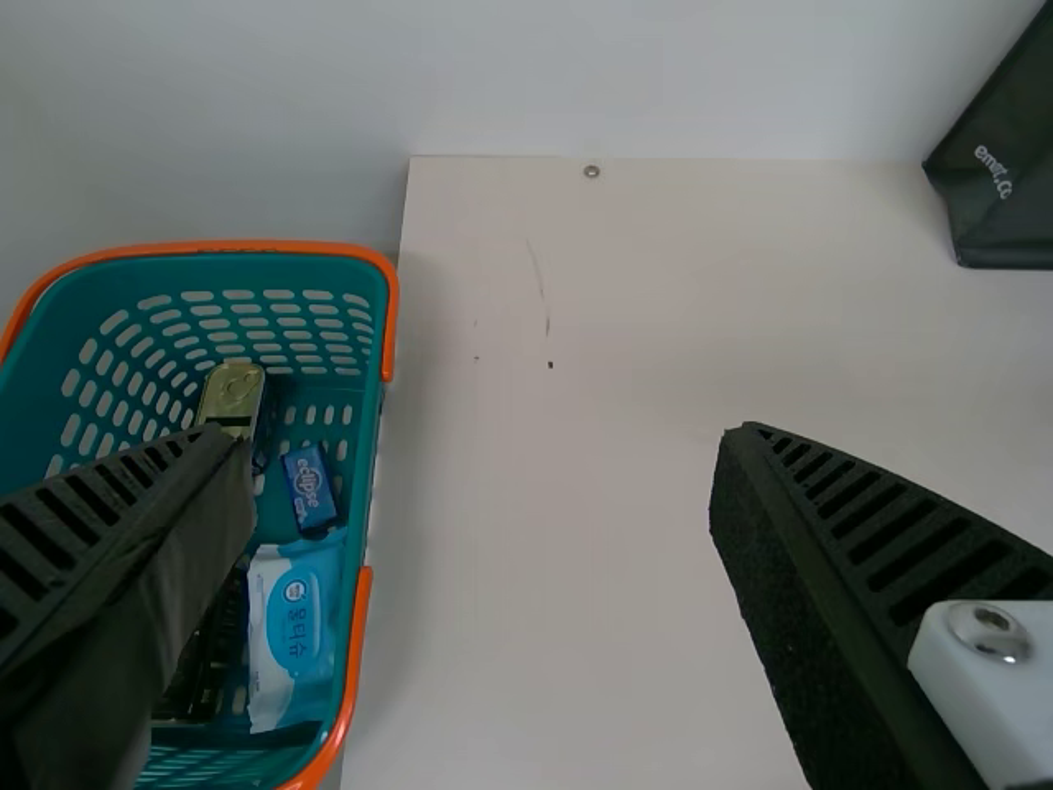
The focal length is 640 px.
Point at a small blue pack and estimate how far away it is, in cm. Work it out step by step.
Position in the image: (311, 491)
Opposite edges: (290, 492), (330, 482)
Span in the image = sqrt((330 - 290)^2 + (492 - 482)^2) = 41 px
Real span ≈ 3.6 cm
Depth = focal length * real span / span in the image = 640 * 3.6 / 41 = 56.2 cm
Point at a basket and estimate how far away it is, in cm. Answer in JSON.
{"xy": [382, 278], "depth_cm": 46.6}
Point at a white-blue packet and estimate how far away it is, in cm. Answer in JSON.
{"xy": [293, 634], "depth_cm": 48.5}
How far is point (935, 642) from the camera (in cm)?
6.3
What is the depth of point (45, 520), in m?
0.083
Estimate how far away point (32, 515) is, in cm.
8.3
